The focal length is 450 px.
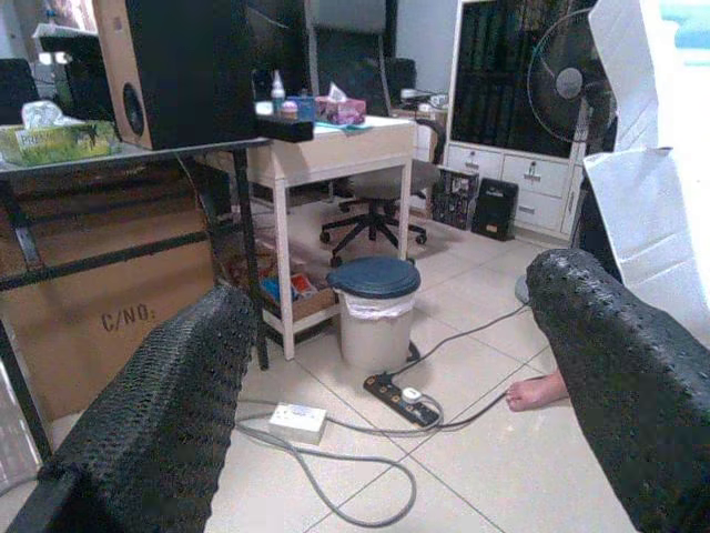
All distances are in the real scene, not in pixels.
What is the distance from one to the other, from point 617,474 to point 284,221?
125.2cm

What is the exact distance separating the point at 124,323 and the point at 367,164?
86.1 centimetres

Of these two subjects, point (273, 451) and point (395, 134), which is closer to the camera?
point (273, 451)

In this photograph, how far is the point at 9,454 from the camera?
109.6cm

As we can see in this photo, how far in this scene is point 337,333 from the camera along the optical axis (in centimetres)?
158.8

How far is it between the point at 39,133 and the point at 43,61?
0.494m

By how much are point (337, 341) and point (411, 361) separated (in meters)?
0.262

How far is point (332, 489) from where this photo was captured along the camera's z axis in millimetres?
1031

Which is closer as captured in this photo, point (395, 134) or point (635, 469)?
point (635, 469)

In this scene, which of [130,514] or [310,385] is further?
[310,385]

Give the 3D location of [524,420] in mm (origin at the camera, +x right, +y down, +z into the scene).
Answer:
(453, 429, 1235)

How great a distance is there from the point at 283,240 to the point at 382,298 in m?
0.330

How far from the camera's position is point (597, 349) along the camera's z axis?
74mm

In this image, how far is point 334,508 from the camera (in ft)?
3.245

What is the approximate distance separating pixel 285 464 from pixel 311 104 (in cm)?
97.8

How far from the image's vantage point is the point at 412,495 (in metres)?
1.021

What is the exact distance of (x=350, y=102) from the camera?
4.492 feet

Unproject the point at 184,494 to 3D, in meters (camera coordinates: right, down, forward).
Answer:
(-0.027, 0.035, 0.068)

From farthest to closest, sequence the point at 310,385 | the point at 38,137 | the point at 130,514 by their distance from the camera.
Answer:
the point at 310,385, the point at 38,137, the point at 130,514

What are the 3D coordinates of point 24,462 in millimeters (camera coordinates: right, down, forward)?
(-805, 477, 1077)

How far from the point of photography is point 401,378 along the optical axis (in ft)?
4.554

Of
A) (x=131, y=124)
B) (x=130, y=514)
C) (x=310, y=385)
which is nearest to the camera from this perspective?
(x=130, y=514)

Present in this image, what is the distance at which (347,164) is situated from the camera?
1.411 meters
